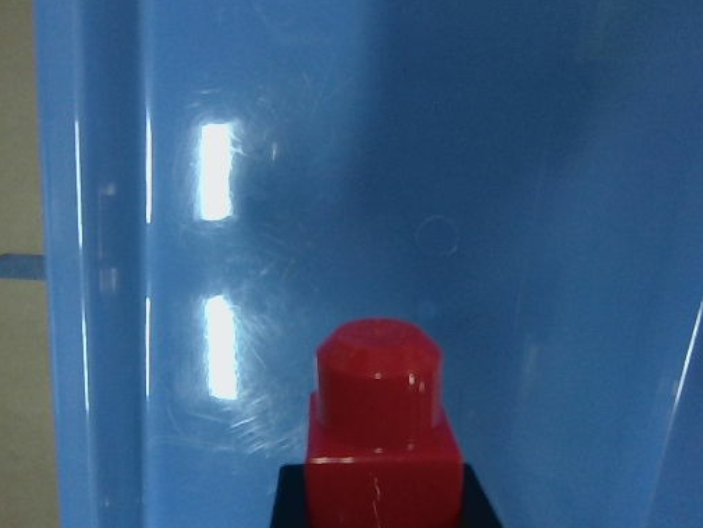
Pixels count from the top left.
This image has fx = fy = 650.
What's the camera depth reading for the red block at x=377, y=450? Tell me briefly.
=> Somewhere near 0.133 m.
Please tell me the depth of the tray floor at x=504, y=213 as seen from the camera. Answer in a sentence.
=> Its depth is about 0.237 m.
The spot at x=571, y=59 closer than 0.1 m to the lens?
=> Nope.
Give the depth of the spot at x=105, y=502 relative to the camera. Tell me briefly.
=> Somewhere near 0.236 m.
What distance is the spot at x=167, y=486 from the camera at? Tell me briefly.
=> 0.261 m from the camera.
